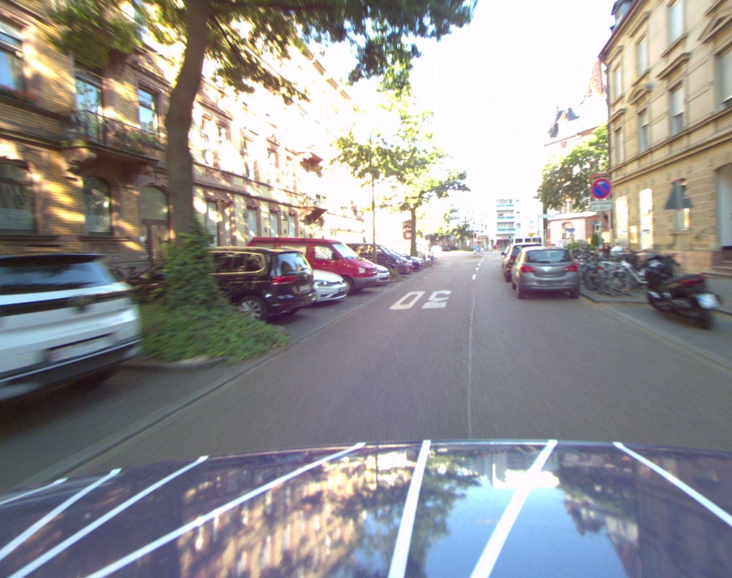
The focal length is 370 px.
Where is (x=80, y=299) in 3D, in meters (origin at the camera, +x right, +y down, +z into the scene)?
(-2.80, 0.07, 4.32)

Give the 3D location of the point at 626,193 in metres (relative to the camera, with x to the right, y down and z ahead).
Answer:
(13.95, -5.05, 17.45)

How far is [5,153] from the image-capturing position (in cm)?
1079

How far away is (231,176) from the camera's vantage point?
746 inches

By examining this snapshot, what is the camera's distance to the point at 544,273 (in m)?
9.30

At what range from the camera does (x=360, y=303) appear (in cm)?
1211

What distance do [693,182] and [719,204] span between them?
1635 millimetres

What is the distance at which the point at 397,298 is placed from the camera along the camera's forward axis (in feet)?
42.2

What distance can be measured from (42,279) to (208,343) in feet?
7.50

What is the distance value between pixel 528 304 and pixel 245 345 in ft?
24.0

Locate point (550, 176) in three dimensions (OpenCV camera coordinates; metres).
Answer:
(19.48, -11.76, 35.38)

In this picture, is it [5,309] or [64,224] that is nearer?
[5,309]

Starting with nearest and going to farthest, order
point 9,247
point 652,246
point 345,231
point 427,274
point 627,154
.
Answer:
point 9,247 < point 652,246 < point 627,154 < point 427,274 < point 345,231

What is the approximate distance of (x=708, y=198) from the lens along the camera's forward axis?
10959mm

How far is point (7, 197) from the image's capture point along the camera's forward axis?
50.6 ft

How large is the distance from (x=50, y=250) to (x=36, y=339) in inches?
394

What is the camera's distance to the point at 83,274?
4.31 meters

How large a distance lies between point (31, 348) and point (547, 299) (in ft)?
35.6

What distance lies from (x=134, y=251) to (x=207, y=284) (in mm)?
9313

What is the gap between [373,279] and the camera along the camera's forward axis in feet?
43.5

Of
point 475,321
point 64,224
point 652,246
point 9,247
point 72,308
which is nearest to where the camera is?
point 72,308

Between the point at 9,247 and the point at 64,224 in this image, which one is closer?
the point at 9,247
